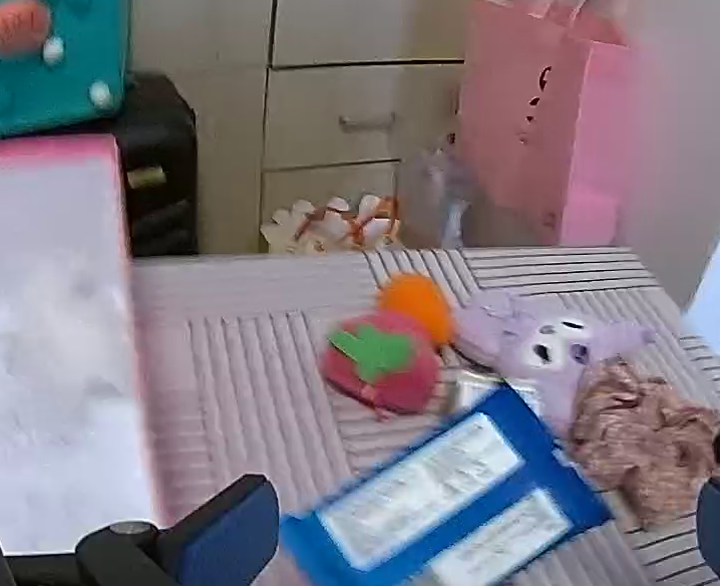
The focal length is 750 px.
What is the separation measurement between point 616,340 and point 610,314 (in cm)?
8.5

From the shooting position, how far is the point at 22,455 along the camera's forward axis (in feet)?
1.148

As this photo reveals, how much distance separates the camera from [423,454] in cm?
33.1

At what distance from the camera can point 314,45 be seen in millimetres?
1124

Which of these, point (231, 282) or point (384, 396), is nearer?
point (384, 396)

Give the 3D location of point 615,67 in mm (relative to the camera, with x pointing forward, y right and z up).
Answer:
(770, 276, 253)

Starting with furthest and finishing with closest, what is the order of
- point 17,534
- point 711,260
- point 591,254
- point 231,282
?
point 711,260 > point 591,254 > point 231,282 > point 17,534

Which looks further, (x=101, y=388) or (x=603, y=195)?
(x=603, y=195)

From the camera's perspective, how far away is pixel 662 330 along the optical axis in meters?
0.498

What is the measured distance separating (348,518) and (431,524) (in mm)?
36

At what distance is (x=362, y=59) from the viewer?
1169 millimetres

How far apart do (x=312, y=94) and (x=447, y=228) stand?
12.29 inches

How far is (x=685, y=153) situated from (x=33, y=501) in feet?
2.293

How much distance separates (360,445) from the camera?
0.392 metres

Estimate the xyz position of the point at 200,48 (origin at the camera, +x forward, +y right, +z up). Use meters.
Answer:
(1.064, -0.247, 0.362)

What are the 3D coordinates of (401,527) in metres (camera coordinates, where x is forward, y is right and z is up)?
(0.315, 0.016, -0.101)

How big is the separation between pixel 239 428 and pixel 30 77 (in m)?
0.633

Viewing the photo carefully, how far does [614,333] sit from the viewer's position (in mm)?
430

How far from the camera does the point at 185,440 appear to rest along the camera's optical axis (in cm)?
37.9

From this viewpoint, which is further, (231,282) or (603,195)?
(603,195)

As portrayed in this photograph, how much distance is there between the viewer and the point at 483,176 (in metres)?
1.030

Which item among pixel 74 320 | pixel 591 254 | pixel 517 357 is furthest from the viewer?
pixel 591 254

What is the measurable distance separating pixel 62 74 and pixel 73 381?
0.588 metres
